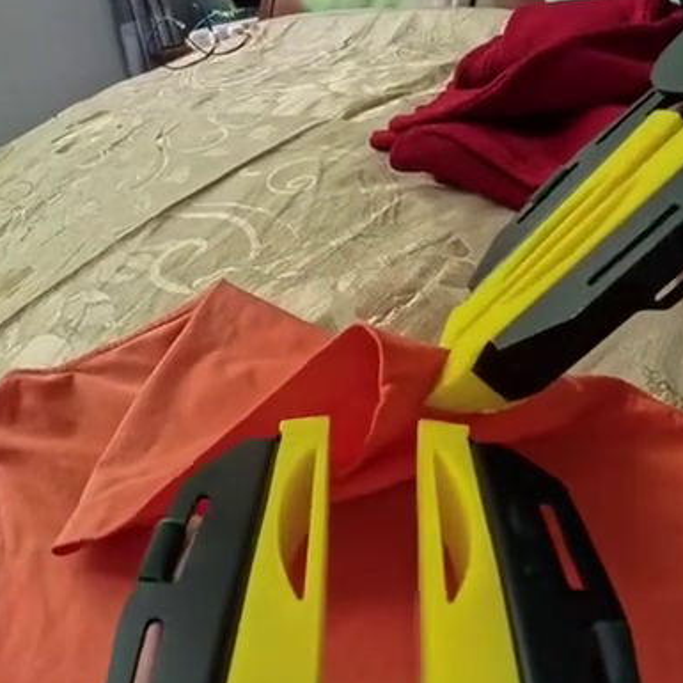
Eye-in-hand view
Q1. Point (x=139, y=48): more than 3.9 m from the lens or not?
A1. No.

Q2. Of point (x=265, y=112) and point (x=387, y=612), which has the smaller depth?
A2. Point (x=387, y=612).

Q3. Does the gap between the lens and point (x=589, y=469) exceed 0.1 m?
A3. Yes.

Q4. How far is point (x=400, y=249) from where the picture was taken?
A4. 0.457 m.

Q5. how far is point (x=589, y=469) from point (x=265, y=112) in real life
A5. 0.778 m.

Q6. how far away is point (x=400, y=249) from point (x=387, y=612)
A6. 0.326 m.

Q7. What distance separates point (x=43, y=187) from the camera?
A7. 0.790 m.

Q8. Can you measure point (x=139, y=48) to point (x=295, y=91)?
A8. 1.621 m.

